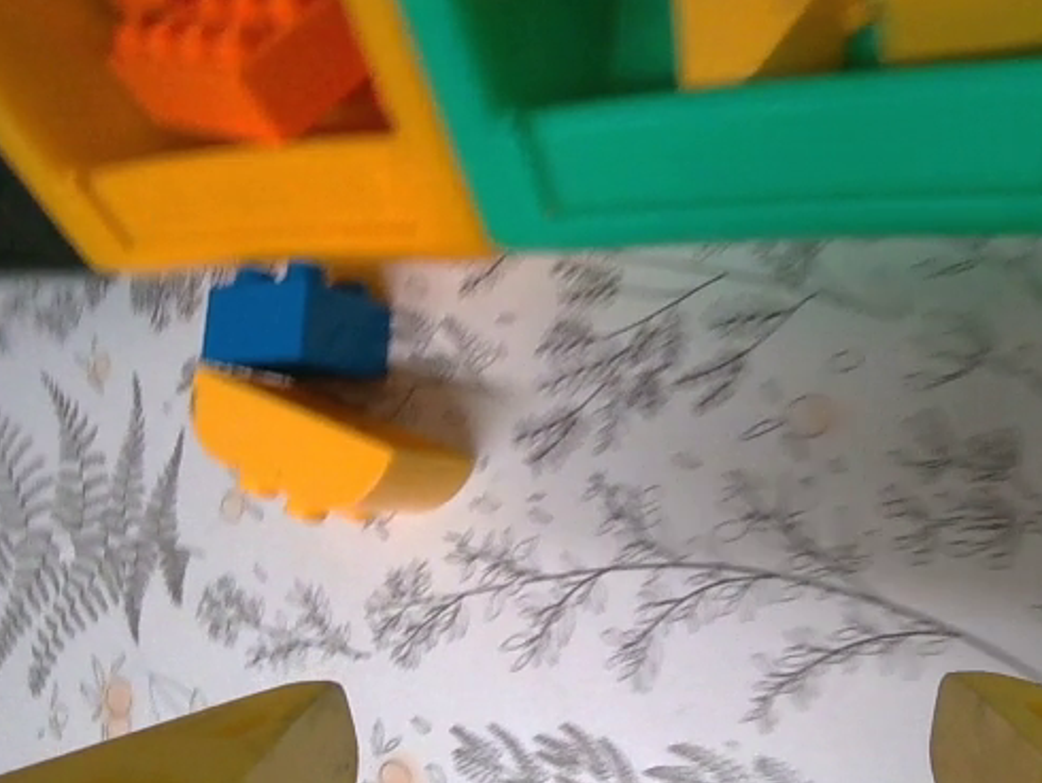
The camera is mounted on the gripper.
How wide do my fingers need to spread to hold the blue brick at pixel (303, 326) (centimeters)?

2.6

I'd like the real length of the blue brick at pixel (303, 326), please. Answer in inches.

1.7

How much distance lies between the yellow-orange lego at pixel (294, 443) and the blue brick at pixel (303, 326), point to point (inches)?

1.1

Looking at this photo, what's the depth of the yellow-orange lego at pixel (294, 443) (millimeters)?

184

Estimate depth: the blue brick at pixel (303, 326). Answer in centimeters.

18.9

